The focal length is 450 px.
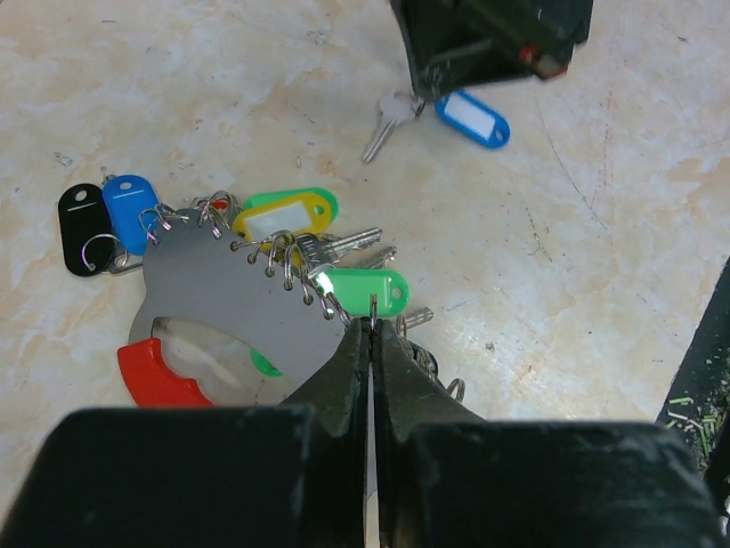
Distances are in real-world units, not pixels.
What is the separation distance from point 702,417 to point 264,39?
320 mm

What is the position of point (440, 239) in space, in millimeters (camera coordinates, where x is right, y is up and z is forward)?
(36, 18, 231)

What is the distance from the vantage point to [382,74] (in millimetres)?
261

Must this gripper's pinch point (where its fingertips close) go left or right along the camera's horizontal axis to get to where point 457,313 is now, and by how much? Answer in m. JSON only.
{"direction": "right", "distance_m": 0.042}

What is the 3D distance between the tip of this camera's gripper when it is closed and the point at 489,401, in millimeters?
89

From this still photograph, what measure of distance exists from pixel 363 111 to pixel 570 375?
17.7 cm

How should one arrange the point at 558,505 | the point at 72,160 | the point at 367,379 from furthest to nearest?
1. the point at 72,160
2. the point at 367,379
3. the point at 558,505

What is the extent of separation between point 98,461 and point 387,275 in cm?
18.4

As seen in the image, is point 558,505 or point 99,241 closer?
point 558,505

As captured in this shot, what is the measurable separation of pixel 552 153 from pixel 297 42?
0.535 feet

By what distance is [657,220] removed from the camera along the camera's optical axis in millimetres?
250

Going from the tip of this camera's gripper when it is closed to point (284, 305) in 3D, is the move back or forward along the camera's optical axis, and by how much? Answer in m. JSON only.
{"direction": "forward", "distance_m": 0.032}

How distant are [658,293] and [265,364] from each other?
0.677ft

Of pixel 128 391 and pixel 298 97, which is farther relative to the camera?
pixel 298 97

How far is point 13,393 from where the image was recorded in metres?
0.18

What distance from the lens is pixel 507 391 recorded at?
20.9 cm

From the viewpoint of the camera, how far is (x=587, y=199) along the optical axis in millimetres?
249

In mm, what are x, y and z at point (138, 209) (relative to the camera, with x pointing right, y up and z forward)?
(-110, 31, 209)

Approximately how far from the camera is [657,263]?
0.792ft

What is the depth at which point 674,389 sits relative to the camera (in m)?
0.24

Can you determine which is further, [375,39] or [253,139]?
[375,39]

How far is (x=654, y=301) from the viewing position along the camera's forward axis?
0.767 ft

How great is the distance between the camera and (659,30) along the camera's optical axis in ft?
0.99

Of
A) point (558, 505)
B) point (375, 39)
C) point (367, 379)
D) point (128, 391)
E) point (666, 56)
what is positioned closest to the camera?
point (558, 505)

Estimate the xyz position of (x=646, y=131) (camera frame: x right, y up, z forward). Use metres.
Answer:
(0.169, 0.087, 0.270)

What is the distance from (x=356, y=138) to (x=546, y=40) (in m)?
0.12

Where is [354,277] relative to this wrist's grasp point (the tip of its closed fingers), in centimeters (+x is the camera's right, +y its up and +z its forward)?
(-0.9, 1.8, 5.8)
